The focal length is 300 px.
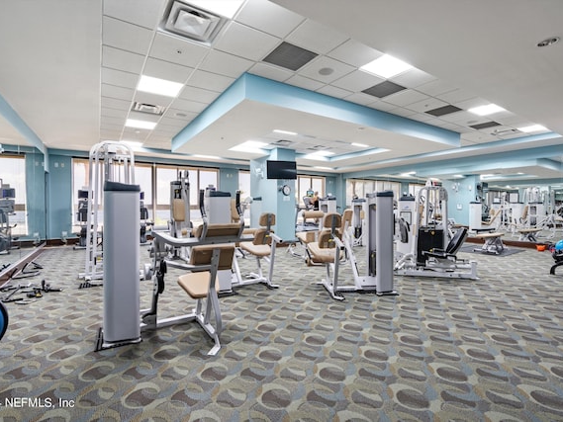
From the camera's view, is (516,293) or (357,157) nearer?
(516,293)

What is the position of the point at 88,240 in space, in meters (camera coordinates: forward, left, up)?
(4.66, 2.98, -0.46)

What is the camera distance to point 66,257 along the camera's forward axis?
7.16 m

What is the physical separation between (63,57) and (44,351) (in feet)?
11.2

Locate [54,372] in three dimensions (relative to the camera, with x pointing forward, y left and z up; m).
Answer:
(2.26, 1.70, -1.21)

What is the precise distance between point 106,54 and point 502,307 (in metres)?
5.95

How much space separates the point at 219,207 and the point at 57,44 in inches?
103

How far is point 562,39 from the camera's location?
3002 millimetres

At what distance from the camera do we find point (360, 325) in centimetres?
316

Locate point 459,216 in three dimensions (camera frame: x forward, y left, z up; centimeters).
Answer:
(1392, -821, -28)

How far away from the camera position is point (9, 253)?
555cm

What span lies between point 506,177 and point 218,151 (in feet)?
48.0

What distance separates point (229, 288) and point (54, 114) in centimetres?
516

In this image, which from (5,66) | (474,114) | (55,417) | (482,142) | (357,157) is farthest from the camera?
(357,157)

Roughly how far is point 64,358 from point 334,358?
86.8 inches

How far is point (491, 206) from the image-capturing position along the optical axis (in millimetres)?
15251

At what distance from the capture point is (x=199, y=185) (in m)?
12.6

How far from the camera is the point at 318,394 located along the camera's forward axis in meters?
2.02

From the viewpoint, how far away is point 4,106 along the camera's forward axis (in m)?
5.16

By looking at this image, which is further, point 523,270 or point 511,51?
point 523,270

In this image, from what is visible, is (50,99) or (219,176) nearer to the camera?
(50,99)

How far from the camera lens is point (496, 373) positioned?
227cm

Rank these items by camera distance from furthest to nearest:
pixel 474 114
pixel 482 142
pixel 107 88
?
1. pixel 482 142
2. pixel 474 114
3. pixel 107 88
